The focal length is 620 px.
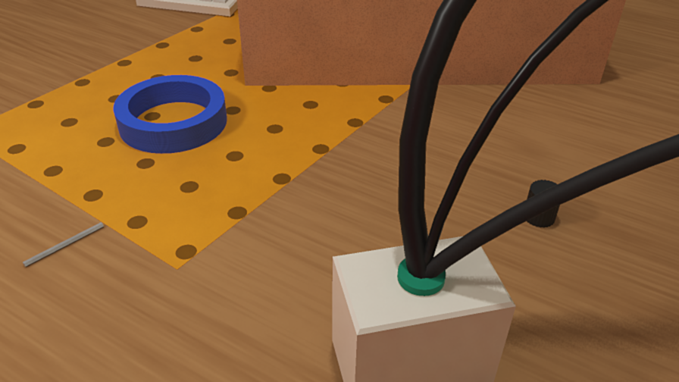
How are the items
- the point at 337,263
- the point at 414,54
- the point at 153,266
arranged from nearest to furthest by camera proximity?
1. the point at 337,263
2. the point at 153,266
3. the point at 414,54

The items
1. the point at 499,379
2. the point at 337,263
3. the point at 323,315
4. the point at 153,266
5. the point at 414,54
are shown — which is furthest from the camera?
the point at 414,54

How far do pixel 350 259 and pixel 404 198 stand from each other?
0.051 meters

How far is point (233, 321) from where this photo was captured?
0.411 meters

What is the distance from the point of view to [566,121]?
606 mm

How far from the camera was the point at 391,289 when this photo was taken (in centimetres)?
32.9

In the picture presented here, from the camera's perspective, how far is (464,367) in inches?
13.76

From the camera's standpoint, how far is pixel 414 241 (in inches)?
12.73

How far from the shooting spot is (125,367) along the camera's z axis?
38.3 centimetres

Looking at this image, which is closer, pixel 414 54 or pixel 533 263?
pixel 533 263

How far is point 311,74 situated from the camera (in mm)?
647

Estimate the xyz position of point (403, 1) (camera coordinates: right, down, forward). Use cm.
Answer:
(6.2, -18.4, 60.0)

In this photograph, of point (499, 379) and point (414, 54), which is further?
point (414, 54)

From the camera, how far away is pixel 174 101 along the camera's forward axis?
2.047ft

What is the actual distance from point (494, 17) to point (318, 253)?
0.316m

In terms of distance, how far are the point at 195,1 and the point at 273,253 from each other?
46.0cm

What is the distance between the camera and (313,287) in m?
0.435

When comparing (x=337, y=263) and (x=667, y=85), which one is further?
(x=667, y=85)

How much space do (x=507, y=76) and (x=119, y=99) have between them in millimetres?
395

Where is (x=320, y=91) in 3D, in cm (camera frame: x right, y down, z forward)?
(-2.0, -10.4, 64.6)

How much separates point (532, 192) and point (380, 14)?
24.5cm

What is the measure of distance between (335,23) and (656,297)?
37.6 centimetres

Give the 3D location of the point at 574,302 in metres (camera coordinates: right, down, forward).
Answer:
(0.162, 0.077, 0.427)
